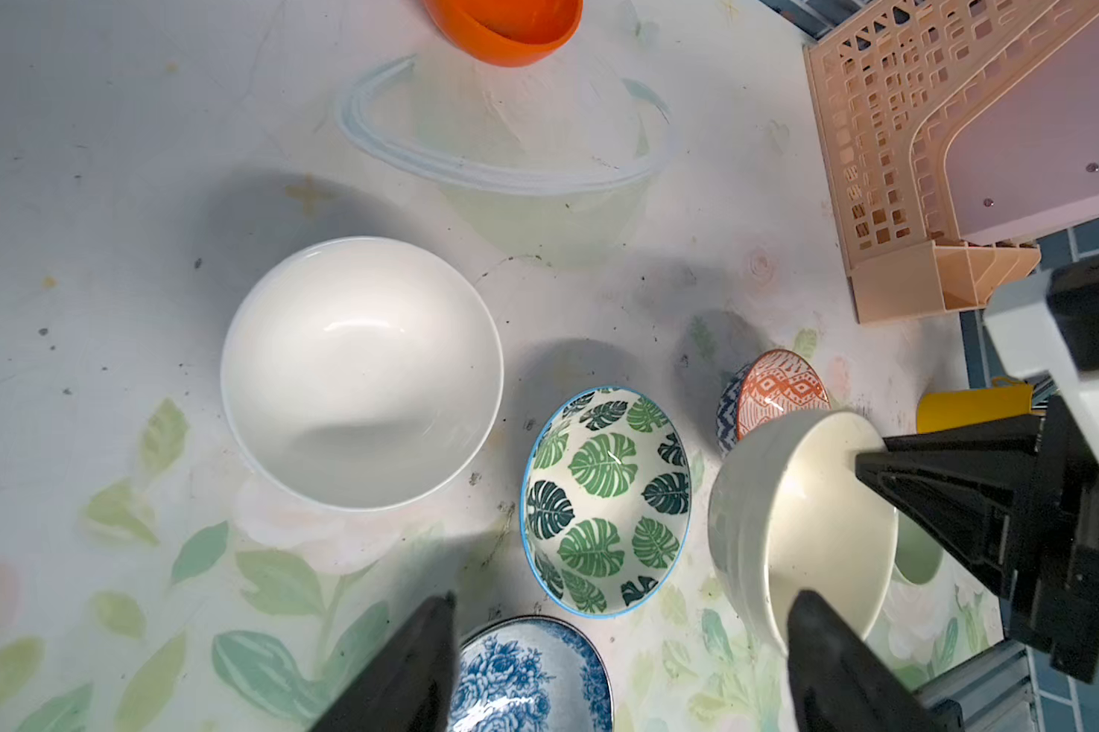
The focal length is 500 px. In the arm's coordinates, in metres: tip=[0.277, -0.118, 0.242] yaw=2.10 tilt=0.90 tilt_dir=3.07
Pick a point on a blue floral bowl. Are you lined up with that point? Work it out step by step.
Blue floral bowl: at (530, 665)
Spot straight below the gripper: (408, 507)
Gap right in the image ≈ 0.087 m
Gap up in the image ≈ -0.093 m
Image right, in the arm's axes = (cos(yaw), sin(yaw)) = (cos(2.10), sin(2.10)) = (-0.505, 0.863)
Image up, in the arm's axes = (-sin(yaw), cos(yaw)) = (-0.863, -0.505)
Move = gap right × image right + gap up × image up = 0.087 × (-0.505, 0.863) + (-0.093) × (-0.863, -0.505) = (0.036, 0.122) m
Target = tip + move = (0.277, -0.118) + (0.036, 0.122) = (0.313, 0.004) m
Distance to move = √(0.036² + 0.122²) = 0.127 m
Lined up (within 0.02 m)? 0.127 ≥ 0.02, so no
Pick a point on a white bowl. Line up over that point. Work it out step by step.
White bowl: at (361, 364)
Spot straight below the gripper: (408, 507)
Gap right in the image ≈ -0.019 m
Gap up in the image ≈ 0.067 m
Image right, in the arm's axes = (cos(yaw), sin(yaw)) = (cos(2.10), sin(2.10)) = (-0.505, 0.863)
Image up, in the arm's axes = (-sin(yaw), cos(yaw)) = (-0.863, -0.505)
Move = gap right × image right + gap up × image up = -0.019 × (-0.505, 0.863) + 0.067 × (-0.863, -0.505) = (-0.048, -0.050) m
Target = tip + move = (0.277, -0.118) + (-0.048, -0.050) = (0.229, -0.168) m
Distance to move = √((-0.048)² + (-0.050)²) = 0.069 m
Lined up already (within 0.02 m)? 0.069 ≥ 0.02, so no
